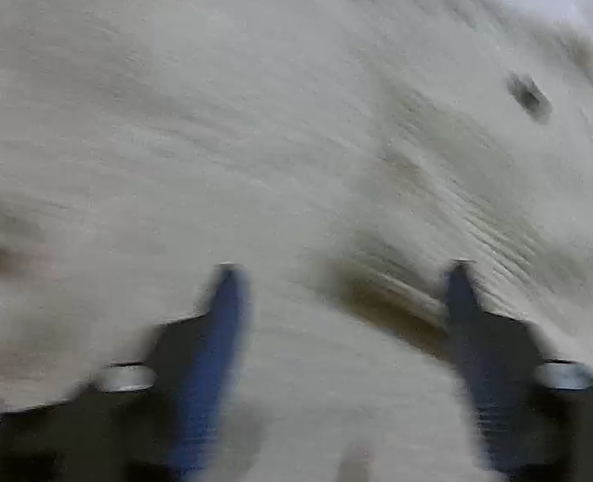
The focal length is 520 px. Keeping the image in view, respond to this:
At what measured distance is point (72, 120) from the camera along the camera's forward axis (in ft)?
0.509

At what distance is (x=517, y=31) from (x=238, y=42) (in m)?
0.169

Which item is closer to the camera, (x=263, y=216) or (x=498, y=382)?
(x=498, y=382)

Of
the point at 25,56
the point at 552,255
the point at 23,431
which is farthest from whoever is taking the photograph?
the point at 552,255

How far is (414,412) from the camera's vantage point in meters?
0.161

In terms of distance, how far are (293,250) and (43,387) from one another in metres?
0.089

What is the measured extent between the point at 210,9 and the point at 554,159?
0.573 feet

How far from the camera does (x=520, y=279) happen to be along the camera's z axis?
19.4 cm

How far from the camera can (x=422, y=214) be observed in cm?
18.8

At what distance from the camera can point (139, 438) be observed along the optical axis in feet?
0.254

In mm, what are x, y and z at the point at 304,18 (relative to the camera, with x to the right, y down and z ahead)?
(2, -93, 203)

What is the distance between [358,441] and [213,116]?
118mm

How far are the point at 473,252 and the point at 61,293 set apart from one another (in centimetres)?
14.5

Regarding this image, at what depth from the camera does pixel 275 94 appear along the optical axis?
185 mm

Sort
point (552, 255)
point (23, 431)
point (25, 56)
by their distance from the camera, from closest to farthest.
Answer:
point (23, 431) < point (25, 56) < point (552, 255)

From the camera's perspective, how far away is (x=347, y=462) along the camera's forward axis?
14.8 centimetres

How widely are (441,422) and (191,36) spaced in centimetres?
16.5

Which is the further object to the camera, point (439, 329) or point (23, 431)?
point (439, 329)

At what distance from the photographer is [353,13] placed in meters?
0.214

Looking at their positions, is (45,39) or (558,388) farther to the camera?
(45,39)

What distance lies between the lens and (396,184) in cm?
18.9

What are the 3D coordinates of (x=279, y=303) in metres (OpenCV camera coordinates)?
(-0.005, 0.020, 0.159)

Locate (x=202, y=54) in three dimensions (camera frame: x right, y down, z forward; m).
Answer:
(-0.036, -0.068, 0.181)
